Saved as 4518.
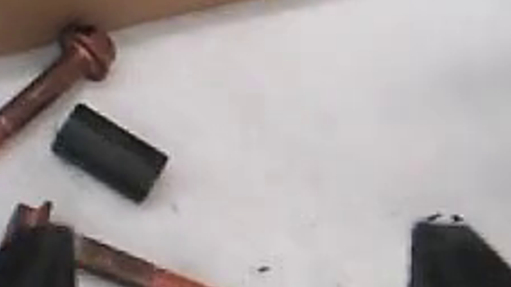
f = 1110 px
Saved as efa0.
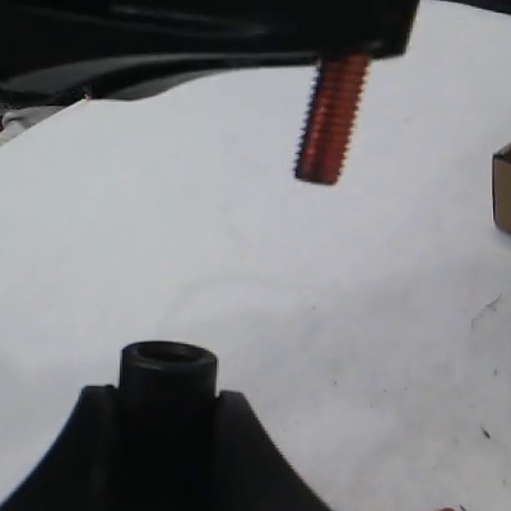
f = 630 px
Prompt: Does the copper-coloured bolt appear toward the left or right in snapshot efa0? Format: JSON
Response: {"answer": "right"}

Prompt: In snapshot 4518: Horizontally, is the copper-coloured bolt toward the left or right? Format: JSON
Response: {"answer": "left"}

